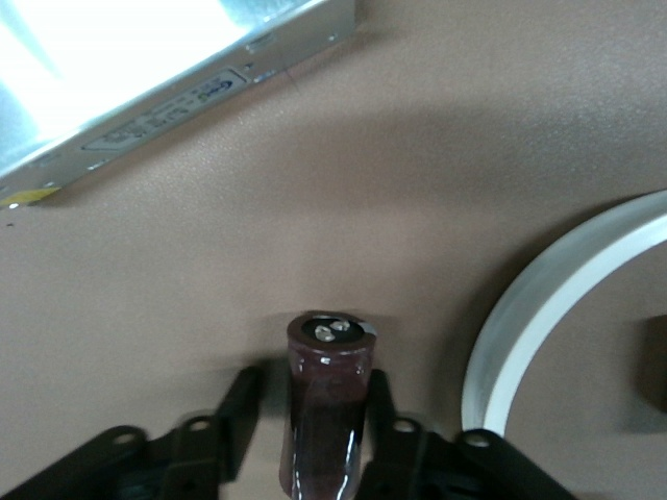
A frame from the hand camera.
How far are the spot at 584,308 and the spot at 430,255 from each other? Report lengths in cm. Digits only. 6.0
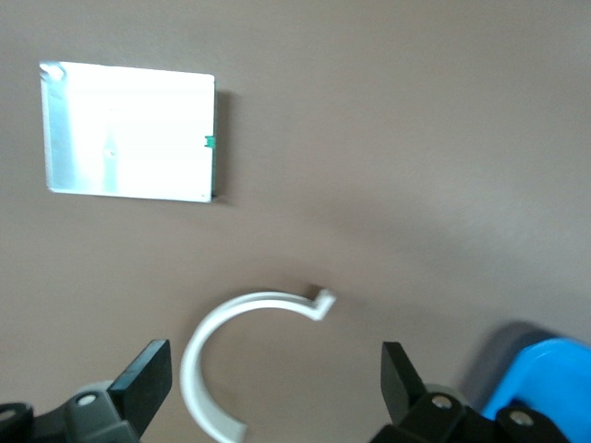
How far are the spot at 145,284 and the spot at 382,168 from each other? Report lengths in cm. Digits only. 24.9
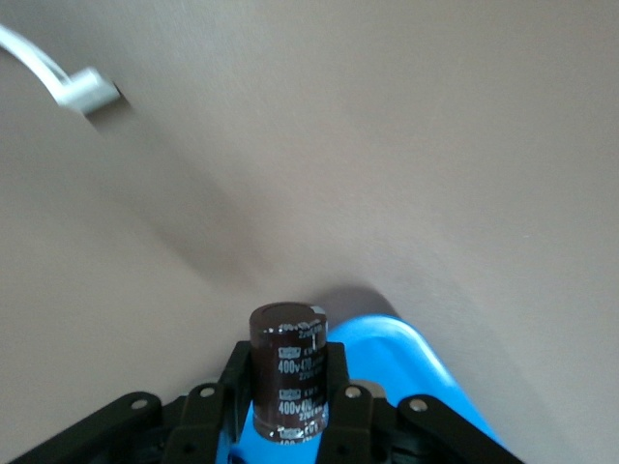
How far are the spot at 552,82 and the spot at 125,183 from each other? Report lengths in cm. Digits only. 27.1
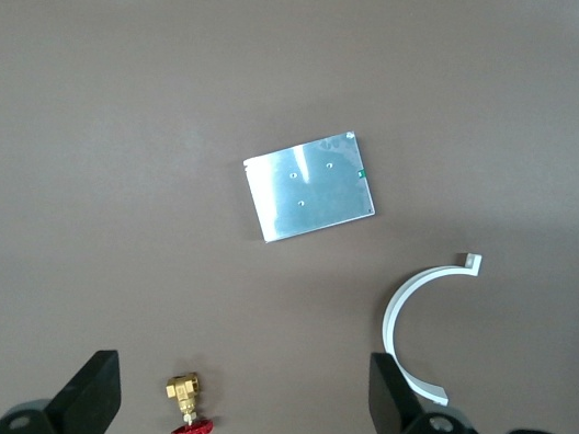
How far are the spot at 186,194 and the spot at 570,375 from each other? Report lengths in cm. Digits only. 52.7
